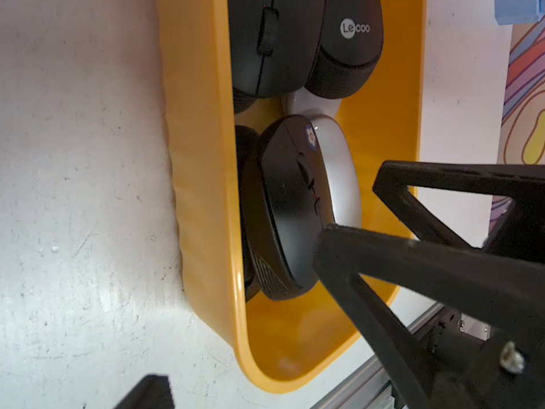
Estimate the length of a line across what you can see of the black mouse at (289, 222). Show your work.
Actual size ≈ 8.4 cm
Opposite edges: (271, 125), (303, 293)
Size in pixels = √((303 - 271)² + (293 - 125)²) = 171 px
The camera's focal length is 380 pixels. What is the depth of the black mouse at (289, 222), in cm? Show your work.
Depth = focal length × actual size / size in pixels = 380 × 8.4 / 171 = 18.7 cm
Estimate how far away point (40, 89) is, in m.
0.149
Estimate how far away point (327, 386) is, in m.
0.337
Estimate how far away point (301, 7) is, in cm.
16.2
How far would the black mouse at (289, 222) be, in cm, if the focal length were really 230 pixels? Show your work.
Depth = focal length × actual size / size in pixels = 230 × 8.4 / 171 = 11.3 cm
